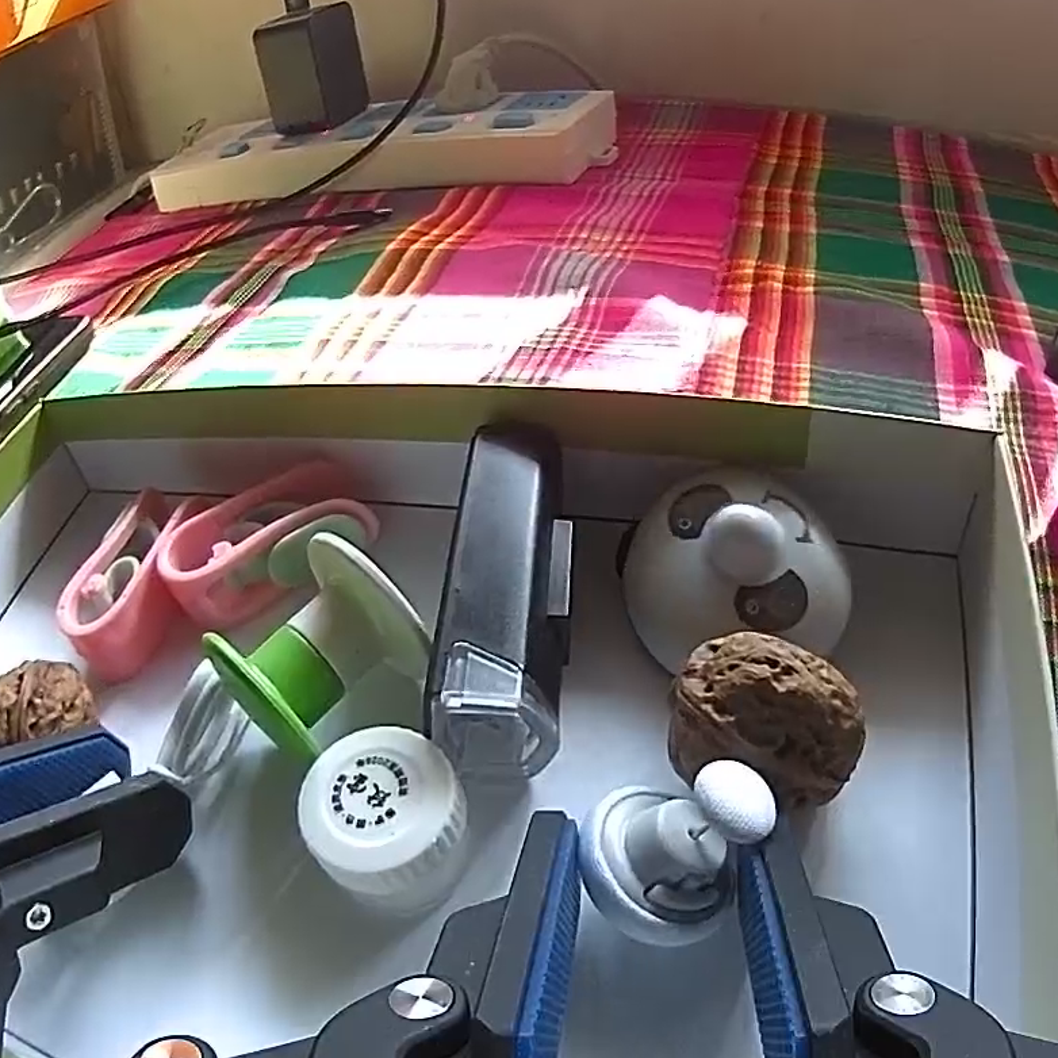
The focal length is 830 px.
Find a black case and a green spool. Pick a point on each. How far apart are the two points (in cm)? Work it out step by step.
Black case: at (502, 602), depth ≈ 13.6 cm
Green spool: at (299, 670), depth ≈ 13.5 cm
Offset in the image plane ≈ 3.8 cm
Depth offset = 13.6 − 13.5 = 0.1 cm
Distance = √(offset in the image plane² + depth offset²) = √(3.8² + 0.1²) = 3.8 cm
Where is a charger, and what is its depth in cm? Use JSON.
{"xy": [311, 69], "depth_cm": 31.5}
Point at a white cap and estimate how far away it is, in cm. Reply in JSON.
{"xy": [380, 805], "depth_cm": 12.1}
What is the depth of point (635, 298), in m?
0.248
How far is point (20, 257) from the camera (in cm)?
36.7
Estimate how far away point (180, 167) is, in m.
0.350
